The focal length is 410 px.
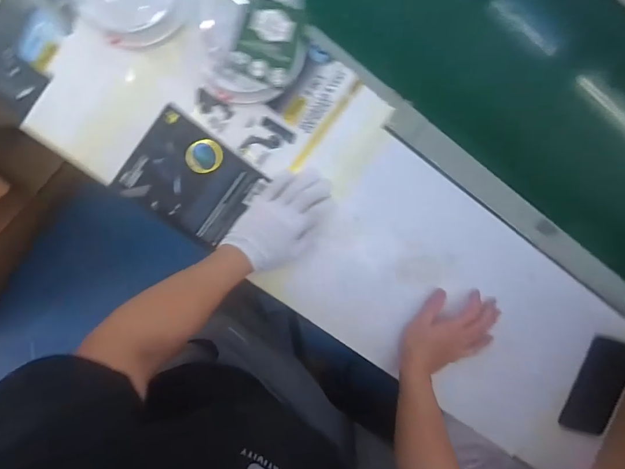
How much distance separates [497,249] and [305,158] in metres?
0.327

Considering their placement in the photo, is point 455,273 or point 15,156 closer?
point 455,273

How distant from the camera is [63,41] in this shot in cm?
52.2

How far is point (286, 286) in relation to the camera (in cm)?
60.9

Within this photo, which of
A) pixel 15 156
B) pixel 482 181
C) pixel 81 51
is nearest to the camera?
pixel 81 51

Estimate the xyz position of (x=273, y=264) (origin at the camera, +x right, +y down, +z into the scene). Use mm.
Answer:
(-56, 42, 575)

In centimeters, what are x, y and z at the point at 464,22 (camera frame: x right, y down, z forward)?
(33.7, -47.4, 94.5)

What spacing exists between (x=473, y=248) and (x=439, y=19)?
64.4cm

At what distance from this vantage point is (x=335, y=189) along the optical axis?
603 millimetres

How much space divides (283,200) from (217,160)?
0.358 feet

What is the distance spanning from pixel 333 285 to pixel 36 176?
35.13 inches

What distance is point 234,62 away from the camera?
15.34 inches

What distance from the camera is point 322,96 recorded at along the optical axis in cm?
57.9

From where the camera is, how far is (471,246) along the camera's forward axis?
2.128 feet

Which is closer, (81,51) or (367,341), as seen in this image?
(81,51)

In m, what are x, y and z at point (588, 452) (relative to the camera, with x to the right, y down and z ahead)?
(0.464, 0.368, 0.728)

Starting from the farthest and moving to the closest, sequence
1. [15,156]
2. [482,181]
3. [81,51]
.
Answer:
1. [15,156]
2. [482,181]
3. [81,51]

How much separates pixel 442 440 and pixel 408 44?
96.3cm

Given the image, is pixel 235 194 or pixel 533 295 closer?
pixel 235 194

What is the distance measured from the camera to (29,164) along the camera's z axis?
3.317 feet

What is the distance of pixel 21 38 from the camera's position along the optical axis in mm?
517

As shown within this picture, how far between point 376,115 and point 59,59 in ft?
1.435

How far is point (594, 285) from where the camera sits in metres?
0.727
